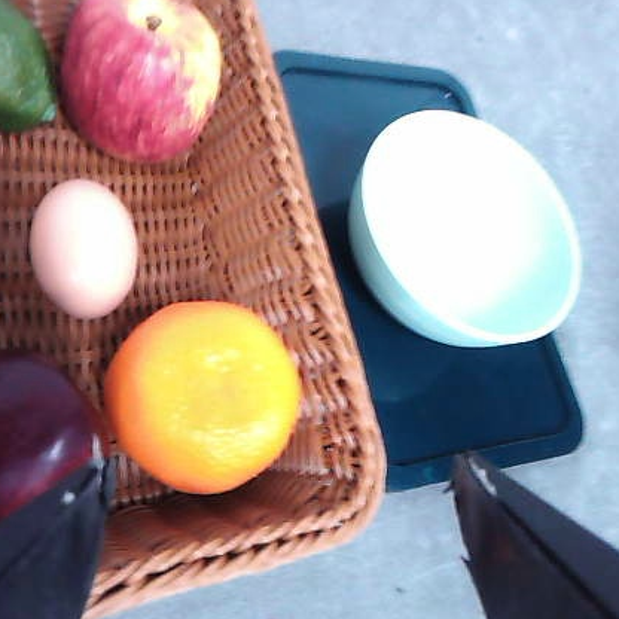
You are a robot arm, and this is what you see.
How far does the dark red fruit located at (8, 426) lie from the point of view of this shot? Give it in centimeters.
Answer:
roughly 21.7 cm
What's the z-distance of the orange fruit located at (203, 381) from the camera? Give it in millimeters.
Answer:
roughly 251 mm
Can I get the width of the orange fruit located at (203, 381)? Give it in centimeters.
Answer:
roughly 7.4 cm
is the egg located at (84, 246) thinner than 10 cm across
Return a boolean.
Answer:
true
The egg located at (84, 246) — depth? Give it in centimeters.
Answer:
roughly 27.4 cm
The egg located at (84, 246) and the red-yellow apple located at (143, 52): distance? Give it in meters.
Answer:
roughly 0.085 m
